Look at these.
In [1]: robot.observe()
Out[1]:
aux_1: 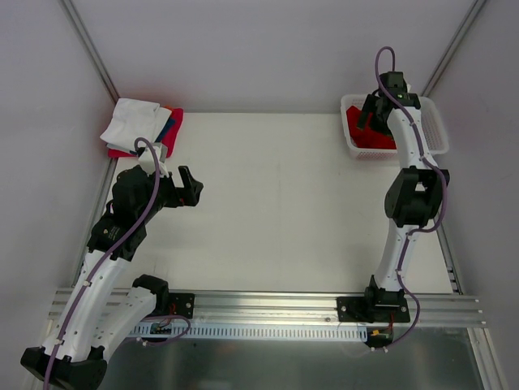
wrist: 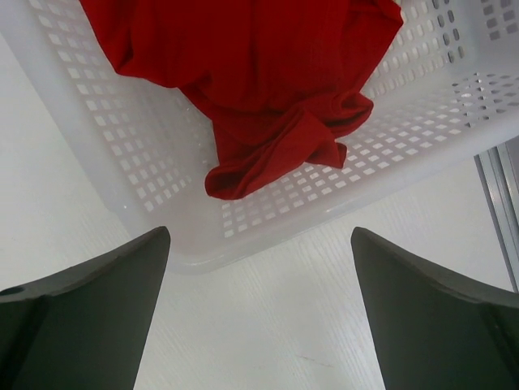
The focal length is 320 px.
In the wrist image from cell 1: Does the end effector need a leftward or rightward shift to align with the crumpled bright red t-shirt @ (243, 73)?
Left

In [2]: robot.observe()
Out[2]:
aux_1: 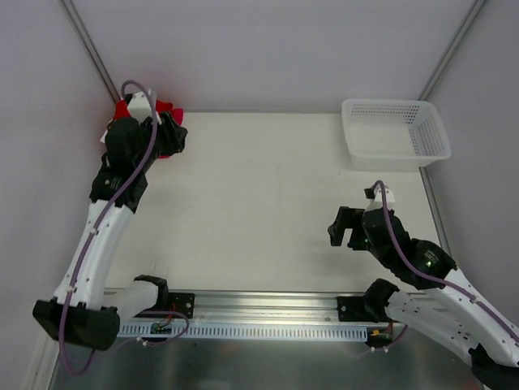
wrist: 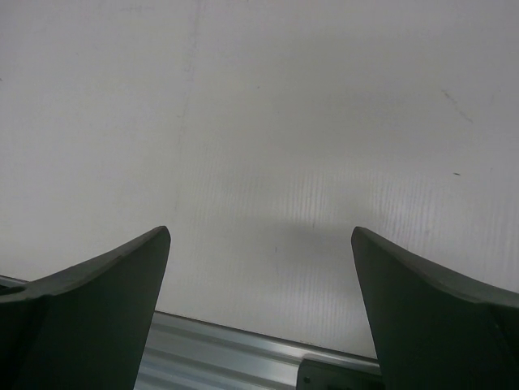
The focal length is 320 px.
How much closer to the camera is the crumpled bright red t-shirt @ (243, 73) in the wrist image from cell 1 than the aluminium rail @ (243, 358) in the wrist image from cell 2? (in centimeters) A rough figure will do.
10 cm

